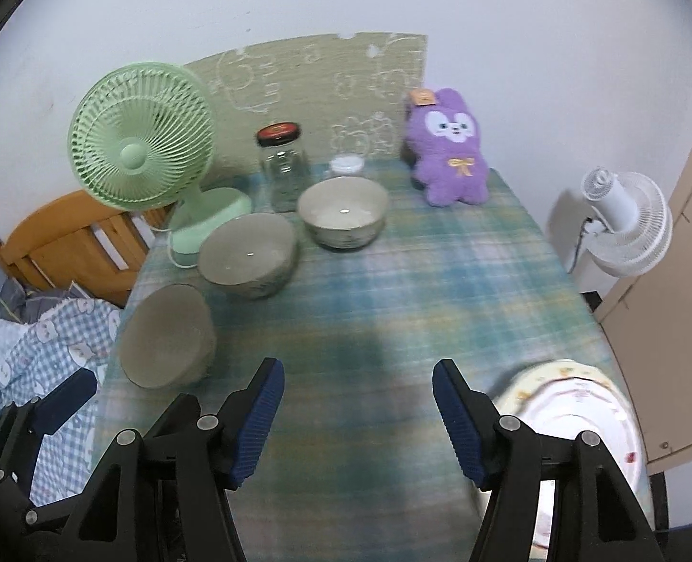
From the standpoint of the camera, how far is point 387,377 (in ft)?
0.977

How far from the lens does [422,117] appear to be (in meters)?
0.434

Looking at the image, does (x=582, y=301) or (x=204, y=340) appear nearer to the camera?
(x=204, y=340)

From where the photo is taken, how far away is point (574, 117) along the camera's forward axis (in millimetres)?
459

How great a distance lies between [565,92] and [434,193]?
0.435 metres

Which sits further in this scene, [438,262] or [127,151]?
[438,262]

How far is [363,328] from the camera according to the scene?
338 mm

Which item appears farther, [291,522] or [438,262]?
[438,262]

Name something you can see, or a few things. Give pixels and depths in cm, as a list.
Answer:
- plates (574, 421): 21.0 cm

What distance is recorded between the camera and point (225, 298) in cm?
38.2

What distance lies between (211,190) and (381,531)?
2.016 feet

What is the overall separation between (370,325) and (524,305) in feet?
0.685

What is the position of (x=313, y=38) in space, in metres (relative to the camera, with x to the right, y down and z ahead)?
(-0.060, -0.409, 0.372)

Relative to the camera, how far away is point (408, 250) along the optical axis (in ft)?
1.357

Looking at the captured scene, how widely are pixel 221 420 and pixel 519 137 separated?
716 mm

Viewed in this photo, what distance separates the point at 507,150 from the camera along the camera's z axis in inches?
21.65

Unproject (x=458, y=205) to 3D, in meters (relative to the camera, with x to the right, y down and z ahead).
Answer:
(0.196, -0.133, 0.478)

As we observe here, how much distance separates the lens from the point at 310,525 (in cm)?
20.2
